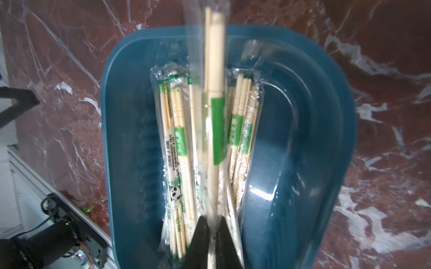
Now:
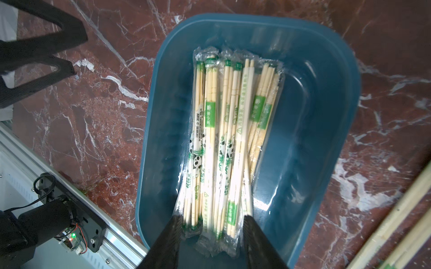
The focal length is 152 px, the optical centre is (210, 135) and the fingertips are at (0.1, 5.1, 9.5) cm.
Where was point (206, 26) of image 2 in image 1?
[150, 43]
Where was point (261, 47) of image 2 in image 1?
[231, 56]
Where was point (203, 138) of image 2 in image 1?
[179, 166]
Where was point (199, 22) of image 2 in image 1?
[138, 40]
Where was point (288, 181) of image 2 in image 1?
[280, 216]
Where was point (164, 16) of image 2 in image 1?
[126, 27]
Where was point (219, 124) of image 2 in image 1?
[192, 151]
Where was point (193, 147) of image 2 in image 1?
[168, 177]
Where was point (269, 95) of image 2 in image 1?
[247, 113]
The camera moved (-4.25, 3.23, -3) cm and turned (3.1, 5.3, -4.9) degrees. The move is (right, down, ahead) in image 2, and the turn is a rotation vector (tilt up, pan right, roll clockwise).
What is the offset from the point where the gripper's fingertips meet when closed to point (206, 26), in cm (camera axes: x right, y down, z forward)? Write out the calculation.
In image 1: (150, 43)
Lens distortion: small
Without the rotation = (150, 43) rotated by (-3.1, -5.3, 4.9) degrees = (143, 45)
Parallax in x = 143 − 206 = -63 px
Pixels from centre = 143 − 210 = -67 px
Depth = (focal length × move right − pixels from centre × move ahead) / parallax = (152 × (-4.25) − (-67) × (-3)) / (-63) = (-646 − 201) / (-63) = -847 / (-63) = 13.4 cm
Right of the camera ≈ -0.4 cm
Down from the camera ≈ -9.0 cm
From the fingertips = (right, down, depth) − fingertips = (-0.4, -9.0, 13.4) − (0.1, 5.1, 9.5) = (-0.5, -14.1, 3.9) cm
Between the fingers? no
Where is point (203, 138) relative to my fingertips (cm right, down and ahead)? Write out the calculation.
In image 1: (179, 166)
Lens distortion: small
Without the rotation = (179, 166) rotated by (-3.1, -5.3, 4.9) degrees = (161, 172)
Parallax in x = 161 − 203 = -42 px
Pixels from centre = 161 − 210 = -49 px
Depth = (focal length × move right − pixels from centre × move ahead) / parallax = (152 × (-4.25) − (-49) × (-3)) / (-42) = (-646 − 147) / (-42) = -793 / (-42) = 18.9 cm
Right of the camera = (x − centre x) × depth / focal length = (203 − 210) × 18.9 / 152 = -0.9 cm
Down from the camera = (y − centre y) × depth / focal length = (138 − 135) × 18.9 / 152 = 0.4 cm
From the fingertips = (right, down, depth) − fingertips = (-0.9, 0.4, 18.9) − (0.1, 5.1, 9.5) = (-1.0, -4.7, 9.4) cm
Between the fingers? no
